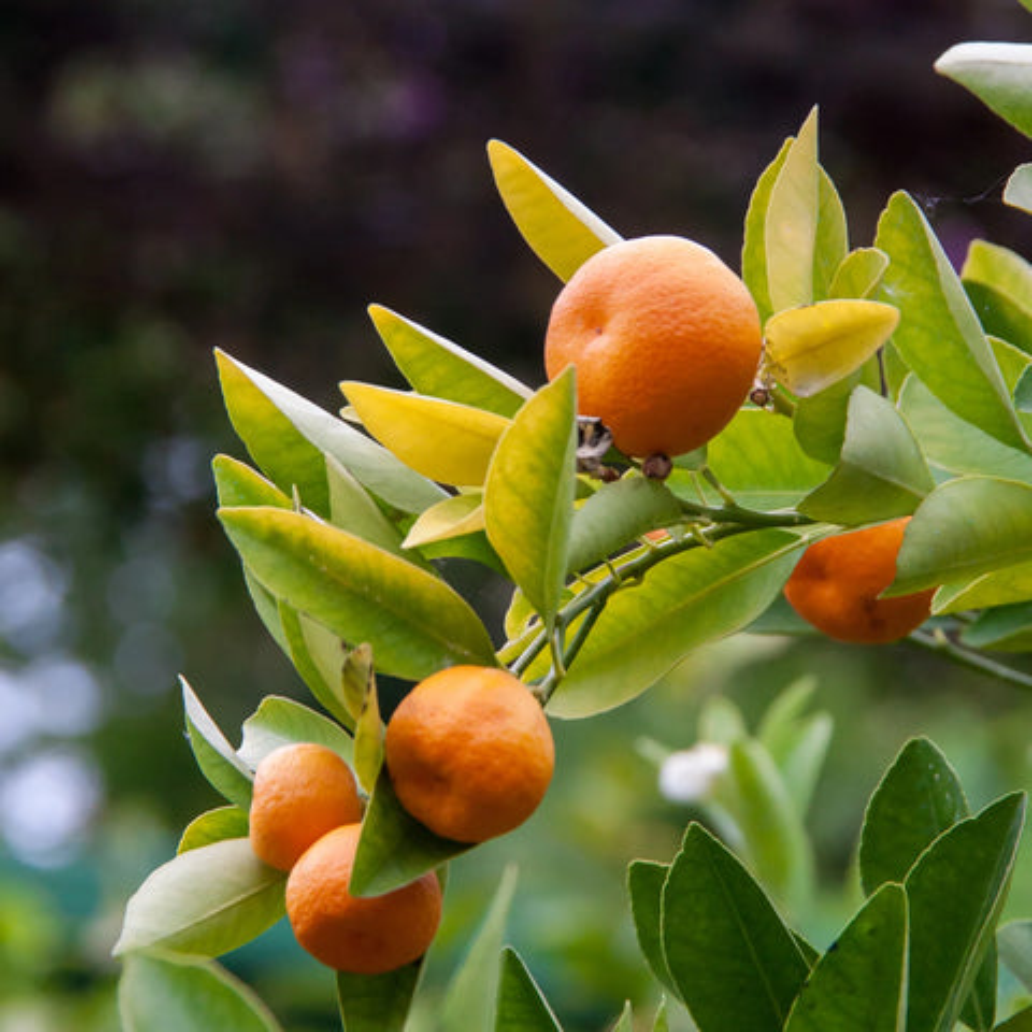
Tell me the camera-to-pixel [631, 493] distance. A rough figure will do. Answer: 420 mm
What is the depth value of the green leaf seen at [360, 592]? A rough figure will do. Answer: 416 mm
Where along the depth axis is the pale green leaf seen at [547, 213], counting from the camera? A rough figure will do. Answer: 464 mm
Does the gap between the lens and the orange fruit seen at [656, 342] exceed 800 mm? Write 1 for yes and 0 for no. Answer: 0
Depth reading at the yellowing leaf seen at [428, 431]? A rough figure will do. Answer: 425 mm
